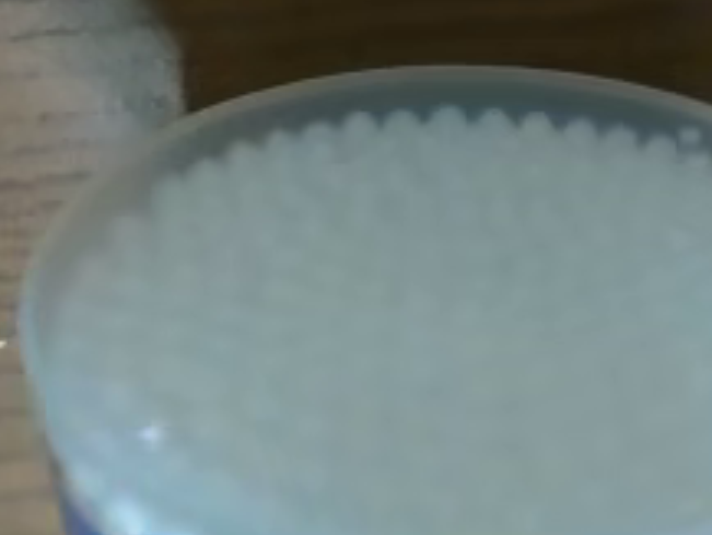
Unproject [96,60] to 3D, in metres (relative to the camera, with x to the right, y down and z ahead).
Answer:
(-0.028, -0.022, 0.122)

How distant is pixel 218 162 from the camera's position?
0.407 feet

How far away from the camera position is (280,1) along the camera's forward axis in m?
0.117

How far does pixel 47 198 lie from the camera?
0.435 ft

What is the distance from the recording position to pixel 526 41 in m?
0.119

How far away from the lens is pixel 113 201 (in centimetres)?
12.6

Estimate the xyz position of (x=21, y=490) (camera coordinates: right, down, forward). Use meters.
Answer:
(-0.049, 0.033, 0.162)

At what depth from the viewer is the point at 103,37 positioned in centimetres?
12.1

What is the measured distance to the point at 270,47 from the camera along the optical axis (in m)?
0.120

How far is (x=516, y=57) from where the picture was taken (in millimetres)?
120

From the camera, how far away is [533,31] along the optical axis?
0.387 ft
